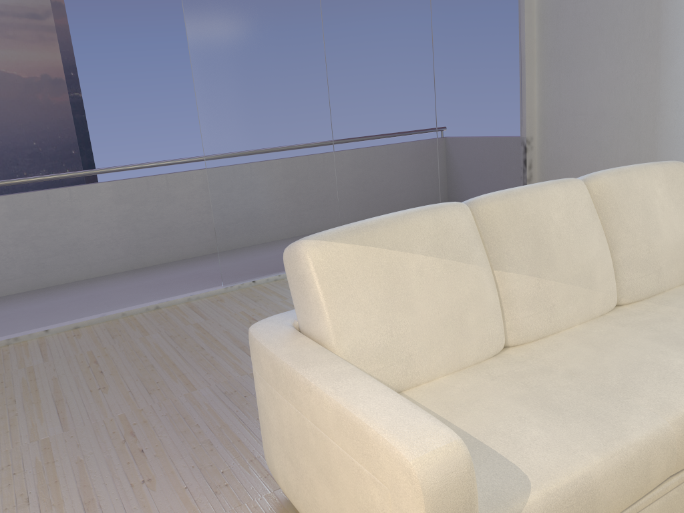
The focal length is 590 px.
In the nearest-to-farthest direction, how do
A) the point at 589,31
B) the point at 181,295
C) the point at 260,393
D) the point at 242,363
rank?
the point at 260,393
the point at 242,363
the point at 181,295
the point at 589,31

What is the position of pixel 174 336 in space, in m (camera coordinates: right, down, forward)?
(-0.96, 0.46, 3.39)

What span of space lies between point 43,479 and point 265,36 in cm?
303

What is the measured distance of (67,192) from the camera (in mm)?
4556

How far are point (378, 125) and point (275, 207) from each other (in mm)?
1067

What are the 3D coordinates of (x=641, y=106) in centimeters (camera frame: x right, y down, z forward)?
(230, -115, 455)

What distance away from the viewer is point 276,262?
171 inches

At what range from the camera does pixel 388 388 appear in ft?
4.32

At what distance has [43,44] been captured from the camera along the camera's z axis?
9288 mm

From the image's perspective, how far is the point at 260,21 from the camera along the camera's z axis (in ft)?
13.1

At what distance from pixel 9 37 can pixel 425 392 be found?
371 inches

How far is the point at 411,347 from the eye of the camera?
1.70 metres

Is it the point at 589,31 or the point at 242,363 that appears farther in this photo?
the point at 589,31

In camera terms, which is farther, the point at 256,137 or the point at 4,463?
the point at 256,137

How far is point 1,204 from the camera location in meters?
4.35

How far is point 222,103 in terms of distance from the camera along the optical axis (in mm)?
3948

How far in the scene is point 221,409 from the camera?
2.49m

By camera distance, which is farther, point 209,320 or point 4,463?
point 209,320

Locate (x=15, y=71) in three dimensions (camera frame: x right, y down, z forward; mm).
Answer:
(-4857, -2759, 8817)

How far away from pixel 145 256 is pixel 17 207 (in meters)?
1.02

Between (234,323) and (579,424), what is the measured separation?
7.86ft

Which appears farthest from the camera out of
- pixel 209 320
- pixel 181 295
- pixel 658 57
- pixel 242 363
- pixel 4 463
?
pixel 658 57

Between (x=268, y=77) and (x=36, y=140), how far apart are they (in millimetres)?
6631
